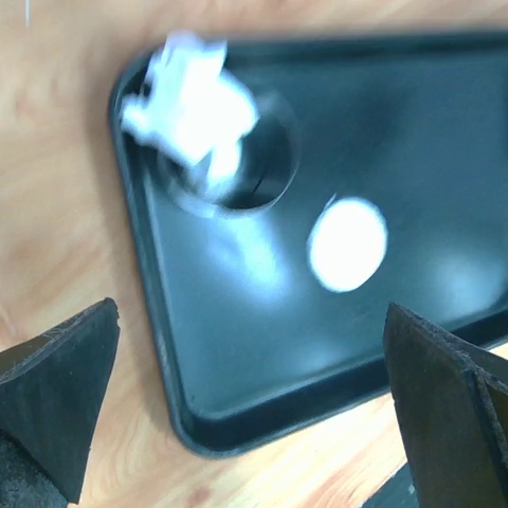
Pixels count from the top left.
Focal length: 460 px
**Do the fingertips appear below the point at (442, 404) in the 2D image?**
no

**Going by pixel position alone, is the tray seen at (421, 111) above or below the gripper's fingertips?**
above

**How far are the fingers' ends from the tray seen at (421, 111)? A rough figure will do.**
25 centimeters

